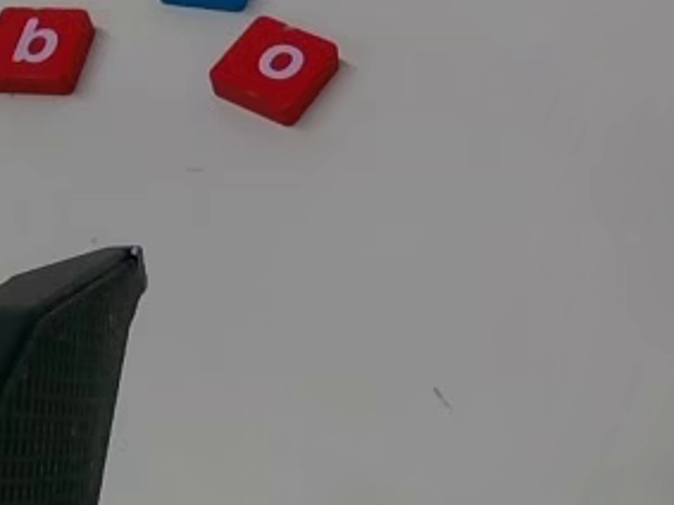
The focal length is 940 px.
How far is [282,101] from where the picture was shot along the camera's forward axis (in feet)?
0.89

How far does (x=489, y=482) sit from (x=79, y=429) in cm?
13.8

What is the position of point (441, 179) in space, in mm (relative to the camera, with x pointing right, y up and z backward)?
(29, 20, -261)

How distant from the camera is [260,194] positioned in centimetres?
26.3

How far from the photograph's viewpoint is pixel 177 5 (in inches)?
12.09

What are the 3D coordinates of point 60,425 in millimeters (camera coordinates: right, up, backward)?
(-23, -14, -79)

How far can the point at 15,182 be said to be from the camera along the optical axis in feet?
0.90

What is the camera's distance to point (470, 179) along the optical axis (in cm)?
26.0

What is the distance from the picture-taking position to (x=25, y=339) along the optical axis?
0.07 metres

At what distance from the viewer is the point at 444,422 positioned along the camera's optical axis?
8.54 inches

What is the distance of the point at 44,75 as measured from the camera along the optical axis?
284mm

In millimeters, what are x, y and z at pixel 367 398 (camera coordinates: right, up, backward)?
(7, -34, -223)

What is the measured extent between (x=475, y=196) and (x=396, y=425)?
71 mm

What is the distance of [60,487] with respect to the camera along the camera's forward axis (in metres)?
0.08

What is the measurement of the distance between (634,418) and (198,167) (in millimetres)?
136
